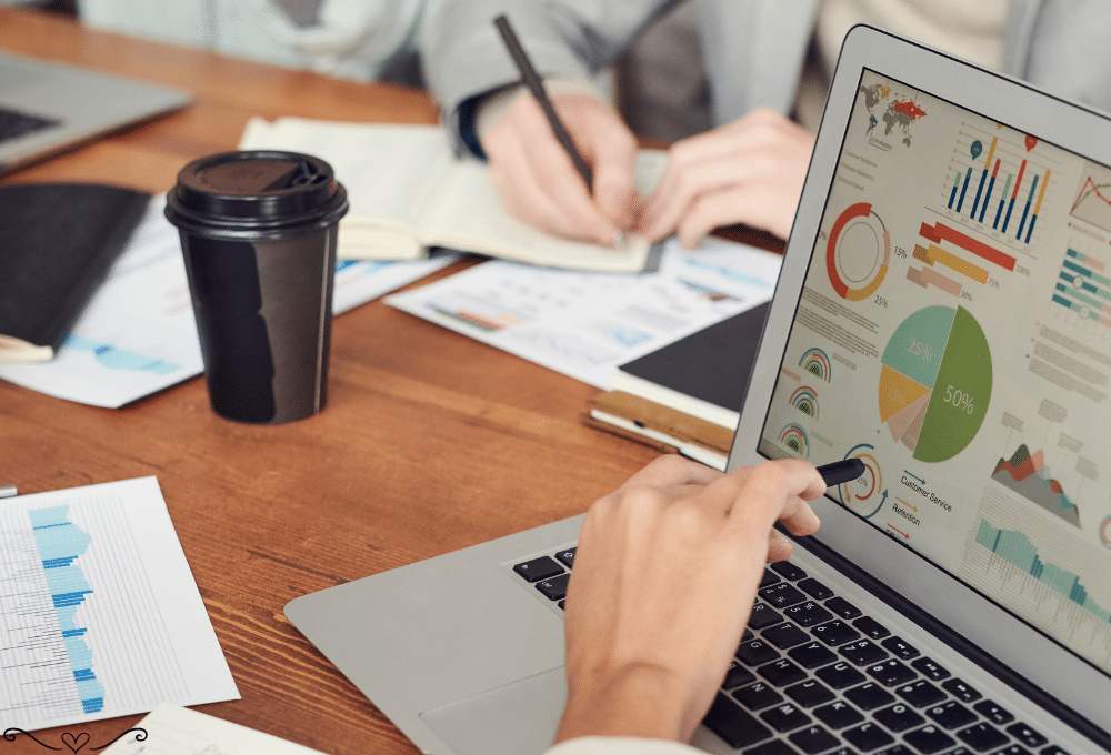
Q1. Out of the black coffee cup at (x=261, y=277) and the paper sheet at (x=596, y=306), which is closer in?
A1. the black coffee cup

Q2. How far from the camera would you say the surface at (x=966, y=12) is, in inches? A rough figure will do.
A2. approx. 46 inches

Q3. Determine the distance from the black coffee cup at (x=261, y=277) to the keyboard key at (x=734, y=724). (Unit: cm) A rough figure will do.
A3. approx. 31 centimeters

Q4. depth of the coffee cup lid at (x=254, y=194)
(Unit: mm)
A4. approx. 742 millimeters

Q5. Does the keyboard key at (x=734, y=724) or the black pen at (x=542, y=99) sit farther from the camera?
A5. the black pen

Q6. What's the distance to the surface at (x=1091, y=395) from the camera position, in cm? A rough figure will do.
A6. approx. 61 centimeters

